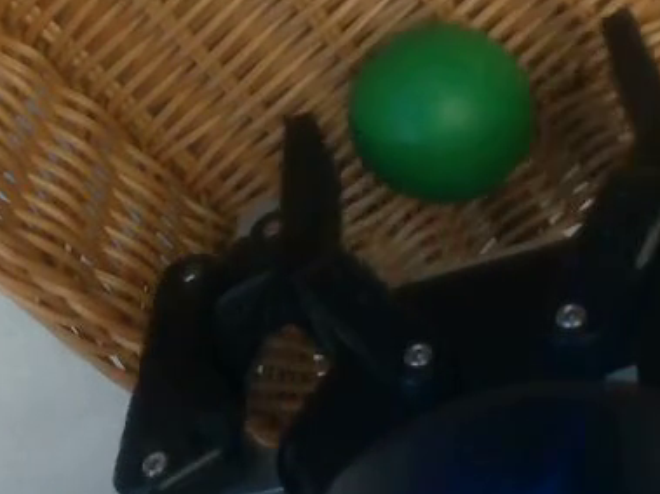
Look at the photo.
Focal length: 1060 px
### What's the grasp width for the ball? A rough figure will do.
~4 centimeters

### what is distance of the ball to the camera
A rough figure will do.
~23 centimeters

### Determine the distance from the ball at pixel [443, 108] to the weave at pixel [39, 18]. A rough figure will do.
~11 centimeters

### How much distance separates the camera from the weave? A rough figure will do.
~27 centimeters

